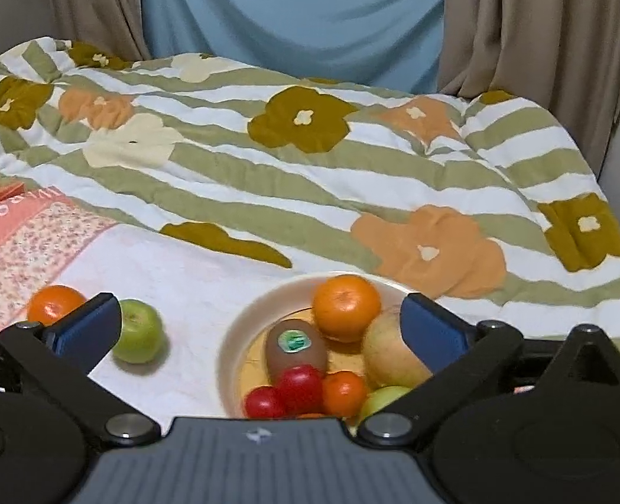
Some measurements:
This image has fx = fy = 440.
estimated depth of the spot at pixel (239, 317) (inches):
13.9
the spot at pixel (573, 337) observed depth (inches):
3.3
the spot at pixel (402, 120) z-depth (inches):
41.9
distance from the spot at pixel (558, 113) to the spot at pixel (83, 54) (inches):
64.7
